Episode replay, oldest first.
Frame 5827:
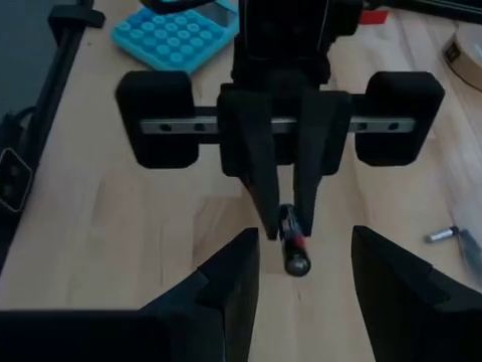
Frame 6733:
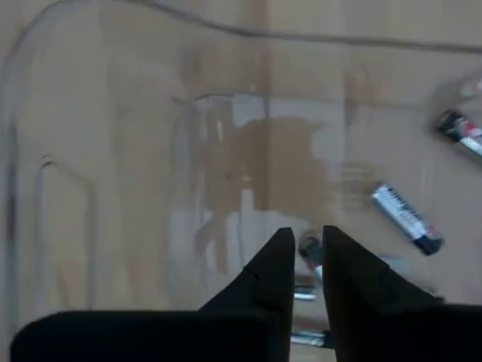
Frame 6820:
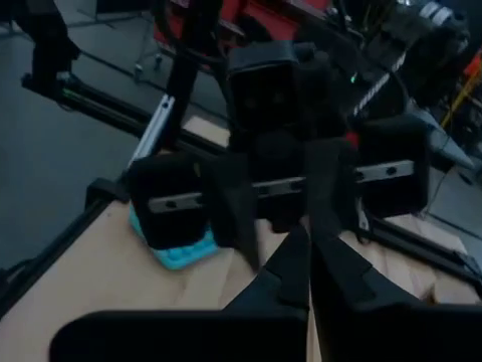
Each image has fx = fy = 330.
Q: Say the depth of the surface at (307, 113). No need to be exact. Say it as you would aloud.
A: Two hundred twelve millimetres.
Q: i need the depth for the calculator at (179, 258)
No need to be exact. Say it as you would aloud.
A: Four hundred twenty-eight millimetres.
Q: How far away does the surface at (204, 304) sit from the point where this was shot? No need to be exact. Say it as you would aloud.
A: Four hundred twelve millimetres.
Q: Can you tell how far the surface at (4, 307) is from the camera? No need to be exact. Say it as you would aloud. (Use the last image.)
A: Three hundred thirty-six millimetres.
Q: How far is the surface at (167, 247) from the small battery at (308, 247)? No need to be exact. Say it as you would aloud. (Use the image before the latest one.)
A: Eighty-five millimetres.
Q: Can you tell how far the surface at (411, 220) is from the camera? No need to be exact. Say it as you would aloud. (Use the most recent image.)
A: Seven hundred seventy-four millimetres.
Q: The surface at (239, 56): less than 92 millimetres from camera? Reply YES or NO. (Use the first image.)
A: NO.
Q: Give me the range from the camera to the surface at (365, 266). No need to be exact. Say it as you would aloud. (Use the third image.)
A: Seventy-two millimetres.
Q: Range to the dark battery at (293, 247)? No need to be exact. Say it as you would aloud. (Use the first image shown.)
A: One hundred sixteen millimetres.
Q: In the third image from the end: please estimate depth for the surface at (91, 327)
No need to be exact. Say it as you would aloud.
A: Thirty-eight millimetres.
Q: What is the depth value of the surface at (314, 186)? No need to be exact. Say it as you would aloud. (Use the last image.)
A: One hundred fifty-four millimetres.
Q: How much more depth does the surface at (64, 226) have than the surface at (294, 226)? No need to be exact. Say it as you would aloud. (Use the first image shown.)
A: One hundred sixty-seven millimetres.
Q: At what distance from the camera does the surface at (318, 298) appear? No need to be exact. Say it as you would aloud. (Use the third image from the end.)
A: Two hundred ninety-five millimetres.
